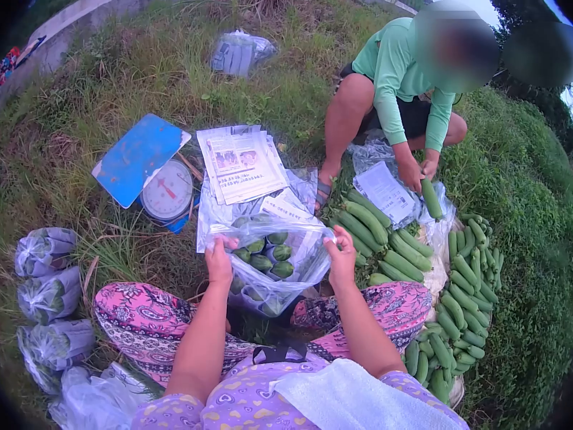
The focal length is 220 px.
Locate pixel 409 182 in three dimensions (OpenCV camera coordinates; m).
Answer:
(0.429, -0.115, 0.681)

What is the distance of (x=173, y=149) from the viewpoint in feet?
1.92

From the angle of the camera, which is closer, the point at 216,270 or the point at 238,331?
the point at 216,270

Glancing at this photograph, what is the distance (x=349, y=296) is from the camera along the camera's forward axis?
41.7cm

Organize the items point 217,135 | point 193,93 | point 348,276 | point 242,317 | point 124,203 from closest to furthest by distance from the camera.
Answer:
point 348,276
point 124,203
point 242,317
point 217,135
point 193,93

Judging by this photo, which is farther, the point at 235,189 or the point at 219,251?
the point at 235,189

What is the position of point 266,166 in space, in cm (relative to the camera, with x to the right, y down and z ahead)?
(-8.2, -19.5, 87.2)

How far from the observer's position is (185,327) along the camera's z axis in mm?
369

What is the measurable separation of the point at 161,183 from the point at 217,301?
486 mm

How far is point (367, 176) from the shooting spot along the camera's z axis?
0.99 metres

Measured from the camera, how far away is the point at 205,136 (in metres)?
0.76

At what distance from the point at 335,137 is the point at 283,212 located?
0.34 m

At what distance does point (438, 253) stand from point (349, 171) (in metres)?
0.62

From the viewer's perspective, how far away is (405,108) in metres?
0.85

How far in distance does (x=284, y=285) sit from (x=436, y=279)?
845mm

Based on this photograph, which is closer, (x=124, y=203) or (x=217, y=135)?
(x=124, y=203)

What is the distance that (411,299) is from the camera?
0.44 m

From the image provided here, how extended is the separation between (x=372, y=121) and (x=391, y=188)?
1.254ft

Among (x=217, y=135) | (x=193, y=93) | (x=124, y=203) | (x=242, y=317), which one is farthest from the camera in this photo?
(x=193, y=93)

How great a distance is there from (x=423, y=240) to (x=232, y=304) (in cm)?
87.8

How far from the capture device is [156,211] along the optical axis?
66.5 cm

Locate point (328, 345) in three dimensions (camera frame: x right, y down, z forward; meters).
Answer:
(0.093, 0.291, 0.424)

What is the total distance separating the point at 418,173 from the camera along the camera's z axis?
2.209 feet
